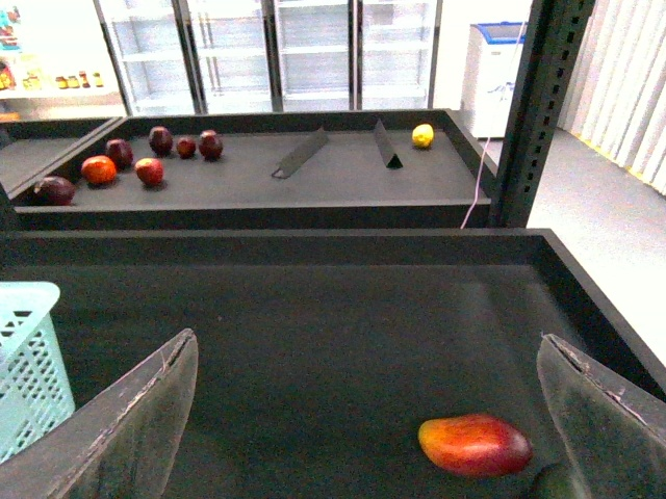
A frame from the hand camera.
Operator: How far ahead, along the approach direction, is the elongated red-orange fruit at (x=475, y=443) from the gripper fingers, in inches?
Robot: 8.5 in.
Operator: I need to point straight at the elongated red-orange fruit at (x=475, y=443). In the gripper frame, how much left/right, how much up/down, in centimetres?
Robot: Right by 15.0 cm, then down by 34.3 cm.
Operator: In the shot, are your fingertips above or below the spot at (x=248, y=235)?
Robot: Below.
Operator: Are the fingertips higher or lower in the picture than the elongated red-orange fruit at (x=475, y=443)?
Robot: Higher.
